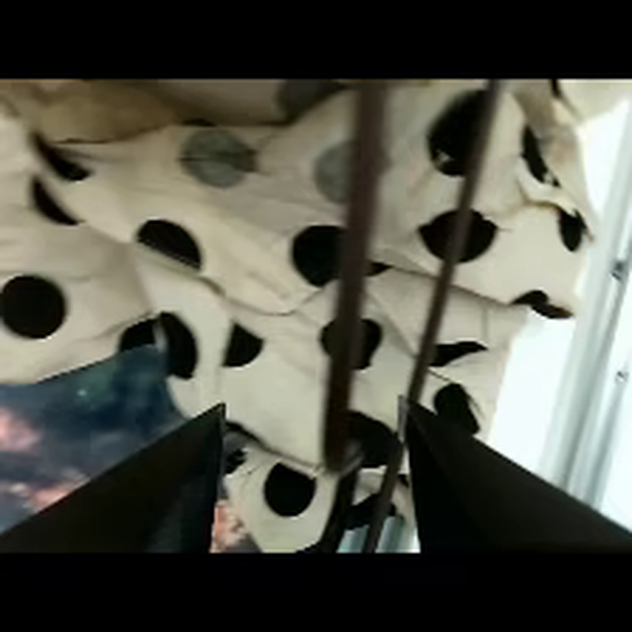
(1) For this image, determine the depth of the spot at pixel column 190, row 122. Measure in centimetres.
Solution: 26.1 cm.
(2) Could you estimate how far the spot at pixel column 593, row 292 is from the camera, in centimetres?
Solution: 35.5 cm.
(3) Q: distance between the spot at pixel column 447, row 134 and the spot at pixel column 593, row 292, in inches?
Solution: 6.5 in.
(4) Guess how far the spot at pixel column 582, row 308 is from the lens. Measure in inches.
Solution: 14.0 in.
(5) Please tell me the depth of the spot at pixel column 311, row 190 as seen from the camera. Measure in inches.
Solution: 9.5 in.
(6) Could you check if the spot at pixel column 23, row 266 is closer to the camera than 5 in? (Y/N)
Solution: N.
